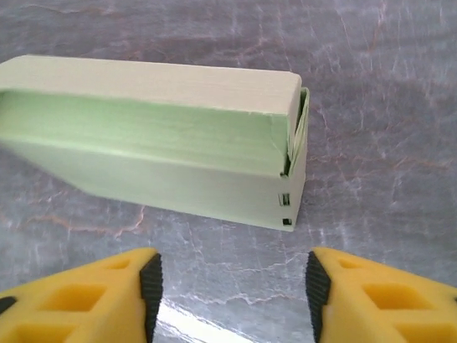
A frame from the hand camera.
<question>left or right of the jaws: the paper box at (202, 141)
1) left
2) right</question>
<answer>1)</answer>
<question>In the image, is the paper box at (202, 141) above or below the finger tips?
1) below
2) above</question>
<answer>2)</answer>
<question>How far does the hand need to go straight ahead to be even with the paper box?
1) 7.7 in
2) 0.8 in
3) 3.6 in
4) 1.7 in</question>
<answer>4)</answer>
